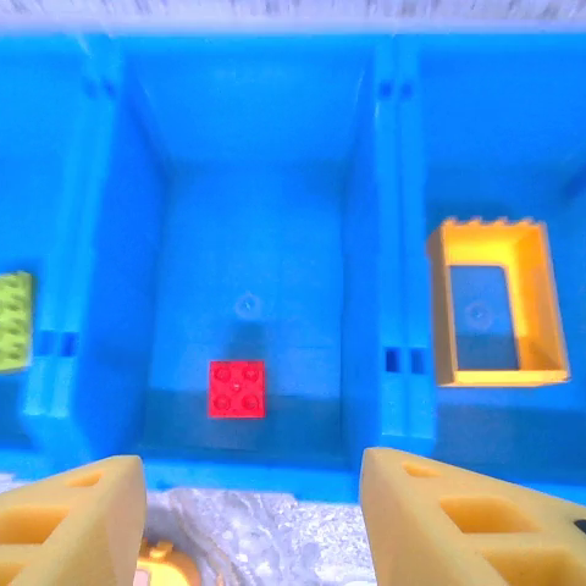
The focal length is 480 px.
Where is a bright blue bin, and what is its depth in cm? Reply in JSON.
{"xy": [214, 198], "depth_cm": 34.4}
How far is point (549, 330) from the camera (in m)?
0.277
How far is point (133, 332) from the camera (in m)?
0.281
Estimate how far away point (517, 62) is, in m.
0.241
